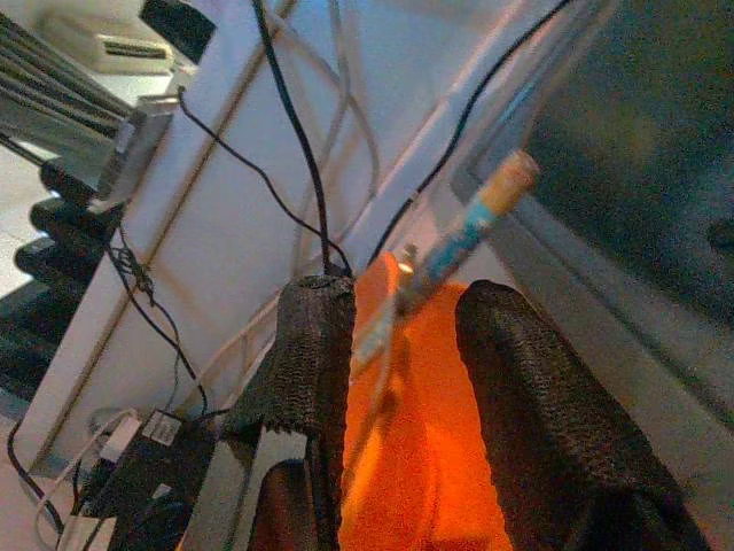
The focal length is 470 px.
* **point (333, 161) z distance from camera:** 46 cm
* **point (336, 241) depth from viewpoint:** 50 cm
* **lens-to-point (109, 343) distance:** 57 cm
* **3D dist point (531, 343) to point (333, 161):** 41 cm
* **dist point (422, 155) to point (336, 241):** 13 cm
* **depth reading for point (553, 124):** 35 cm
* **point (553, 124) ↔ point (106, 344) distance:** 55 cm
* **point (106, 344) distance from lens:** 57 cm
